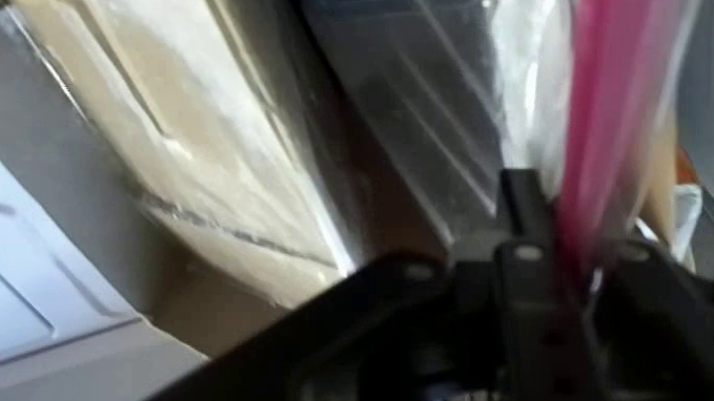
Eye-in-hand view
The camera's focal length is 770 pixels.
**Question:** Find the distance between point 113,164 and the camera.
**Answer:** 28.3 centimeters

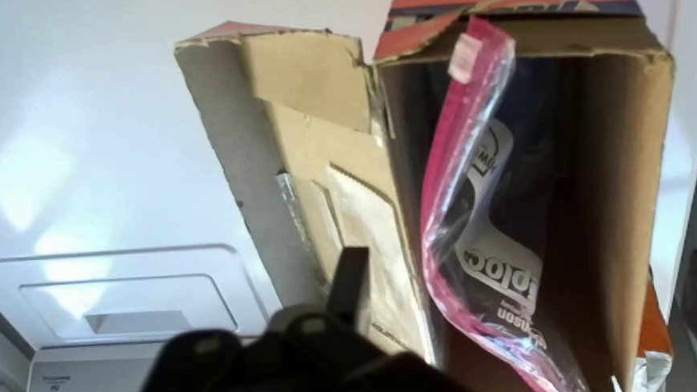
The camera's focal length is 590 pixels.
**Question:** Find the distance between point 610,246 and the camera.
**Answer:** 30.5 centimeters

